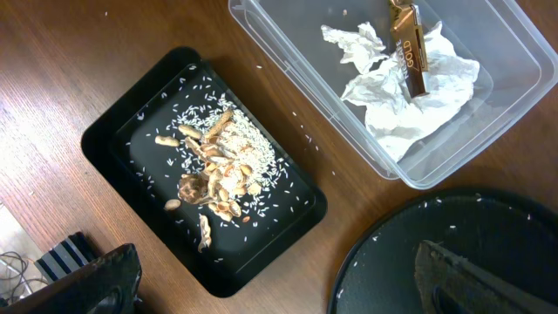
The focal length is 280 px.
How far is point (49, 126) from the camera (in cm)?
38.0
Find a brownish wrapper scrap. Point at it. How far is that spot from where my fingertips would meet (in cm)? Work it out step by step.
Where the fingertips would meet: pixel (276, 258), depth ≈ 9.5 cm
Brownish wrapper scrap: pixel (407, 34), depth ≈ 33.1 cm
Forward = object depth - fingertip depth = 33.1 - 9.5 = 23.6 cm
Right of the fingertips ≈ 15.1 cm
Down from the fingertips ≈ -17.9 cm
Straight-line distance = sqrt(forward^2 + right^2 + down^2) = sqrt(23.6^2 + 15.1^2 + (-17.9)^2) = 33.2 cm
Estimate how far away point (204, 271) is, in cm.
36.9
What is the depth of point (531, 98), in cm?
27.3
